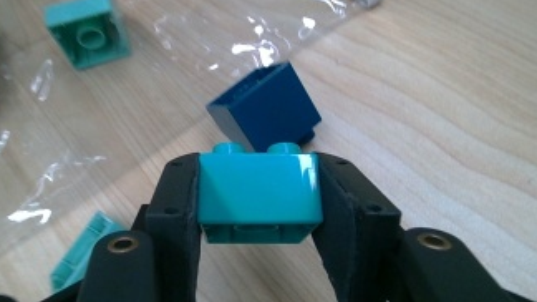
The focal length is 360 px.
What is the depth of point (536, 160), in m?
0.144
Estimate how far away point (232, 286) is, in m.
0.138
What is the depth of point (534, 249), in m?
0.130
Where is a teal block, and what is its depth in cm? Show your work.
Pixel: (257, 186)
Opposite edges: (260, 153), (260, 243)
Apparent size = 243 - 153 = 90 px
Physical size ≈ 2.4 cm
Distance = focal length · physical size / apparent size = 360 · 2.4 / 90 = 9.6 cm
